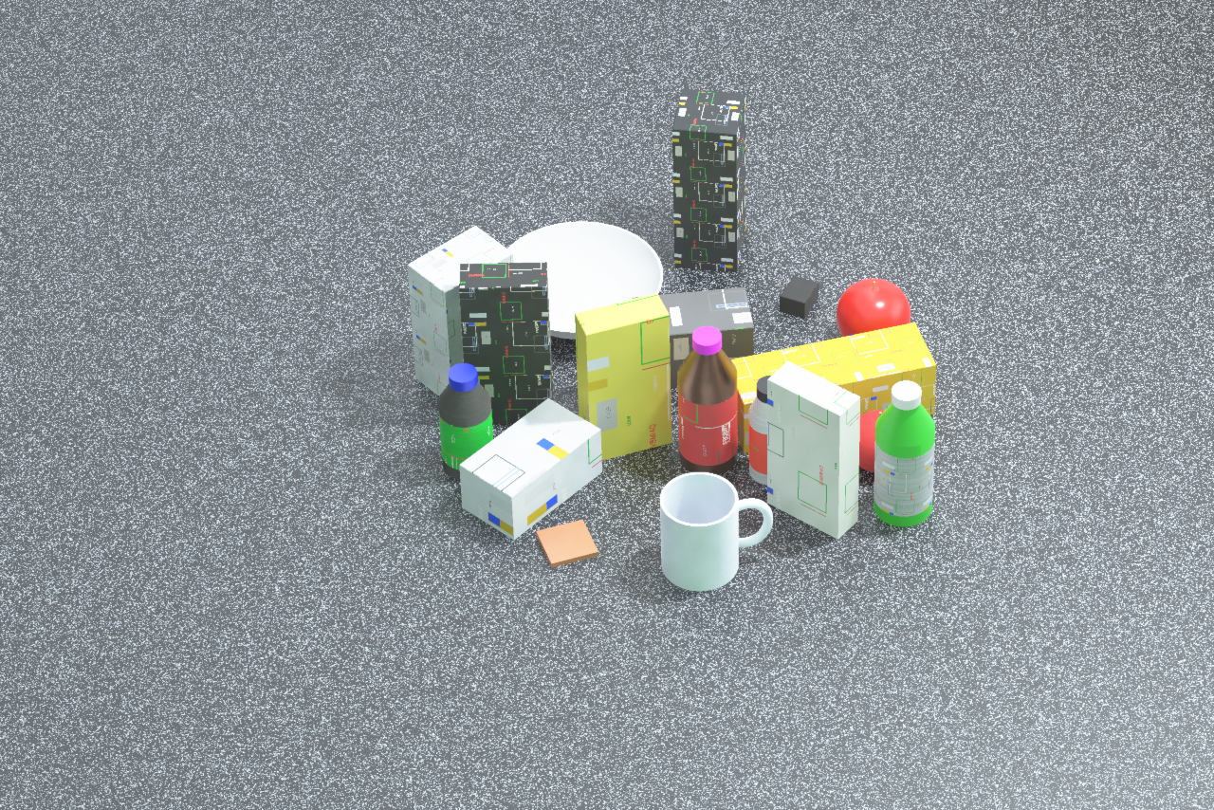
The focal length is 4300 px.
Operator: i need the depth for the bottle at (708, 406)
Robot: 444 cm
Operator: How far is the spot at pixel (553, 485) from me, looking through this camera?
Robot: 445 cm
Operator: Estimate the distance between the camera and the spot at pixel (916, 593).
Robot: 437 cm
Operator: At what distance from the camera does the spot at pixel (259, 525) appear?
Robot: 447 cm
